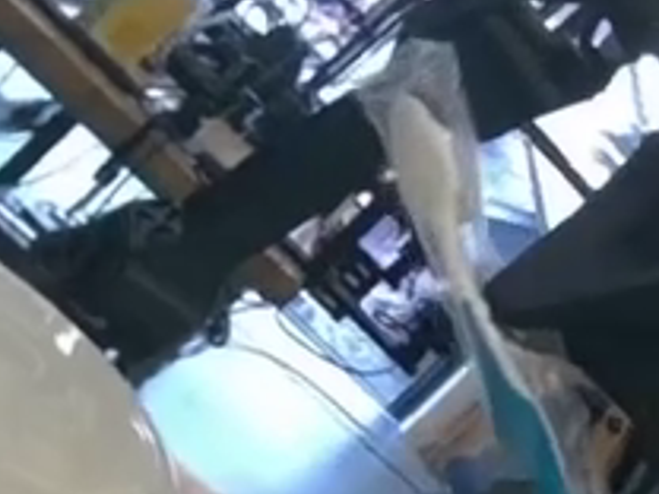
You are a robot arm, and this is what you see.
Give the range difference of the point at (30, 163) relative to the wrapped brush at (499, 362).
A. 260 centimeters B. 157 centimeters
A. 260 centimeters
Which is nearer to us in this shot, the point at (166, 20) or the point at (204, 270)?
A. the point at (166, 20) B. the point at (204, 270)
B. the point at (204, 270)
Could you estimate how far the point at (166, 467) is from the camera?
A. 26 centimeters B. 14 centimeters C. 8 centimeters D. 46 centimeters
A. 26 centimeters
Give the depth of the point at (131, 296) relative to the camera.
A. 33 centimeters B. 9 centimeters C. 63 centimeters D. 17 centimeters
C. 63 centimeters
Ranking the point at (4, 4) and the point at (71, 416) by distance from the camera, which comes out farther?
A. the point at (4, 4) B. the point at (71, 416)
A. the point at (4, 4)
